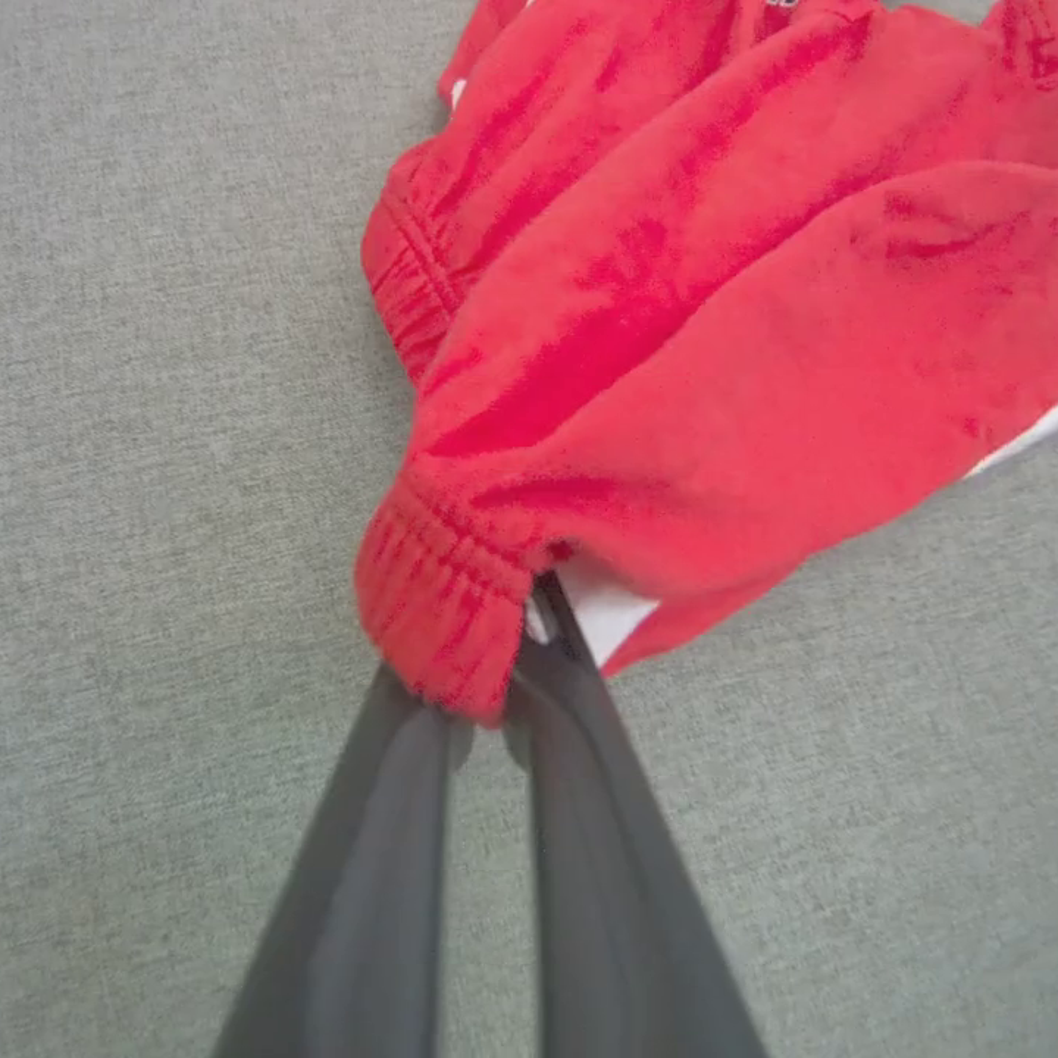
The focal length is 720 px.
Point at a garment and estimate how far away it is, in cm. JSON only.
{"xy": [848, 276], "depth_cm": 16.6}
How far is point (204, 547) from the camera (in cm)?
16.8
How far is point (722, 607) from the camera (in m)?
0.159
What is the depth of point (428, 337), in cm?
16.9
